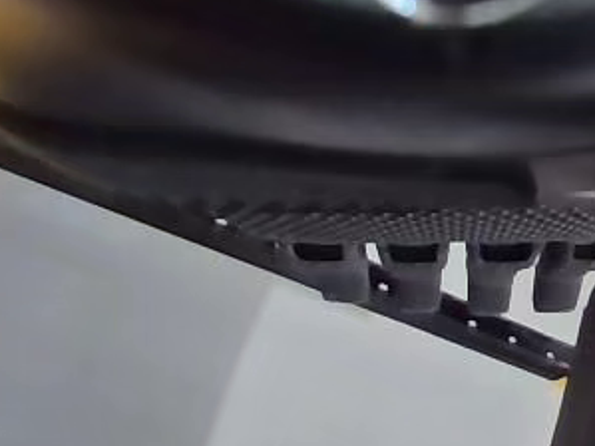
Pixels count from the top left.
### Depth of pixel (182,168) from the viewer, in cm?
Approx. 6.6 cm.

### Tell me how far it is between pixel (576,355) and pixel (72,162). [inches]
Approx. 2.2 in.

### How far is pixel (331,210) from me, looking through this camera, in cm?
Approx. 7.6 cm.

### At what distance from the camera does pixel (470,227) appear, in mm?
Approx. 79 mm.

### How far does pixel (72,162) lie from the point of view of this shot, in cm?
Approx. 7.0 cm.

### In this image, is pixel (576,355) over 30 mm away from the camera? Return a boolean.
True

